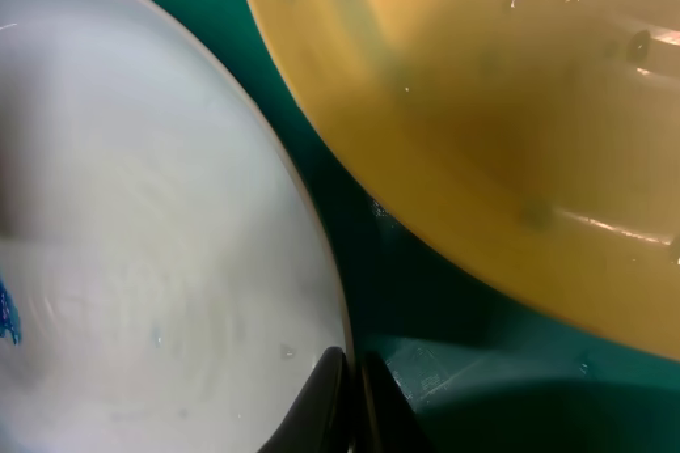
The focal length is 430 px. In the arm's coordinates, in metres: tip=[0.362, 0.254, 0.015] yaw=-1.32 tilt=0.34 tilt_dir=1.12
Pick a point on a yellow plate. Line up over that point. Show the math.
Yellow plate: pixel (541, 111)
Spot straight below the gripper: (363, 341)
Gap right in the picture ≈ 0.036 m
Gap up in the picture ≈ 0.057 m
Picture right, in the arm's axes = (cos(yaw), sin(yaw)) = (cos(-1.32), sin(-1.32)) = (0.248, -0.969)
Picture up, in the arm's axes = (-sin(yaw), cos(yaw)) = (0.969, 0.248)
Move = gap right × picture right + gap up × picture up = 0.036 × (0.248, -0.969) + 0.057 × (0.969, 0.248) = (0.064, -0.021) m
New position = tip + move = (0.362, 0.254) + (0.064, -0.021) = (0.426, 0.233) m
Length of the move = √(0.064² + (-0.021)²) = 0.067 m
Lined up to begin with (within 0.02 m)? 0.067 ≥ 0.02, so no
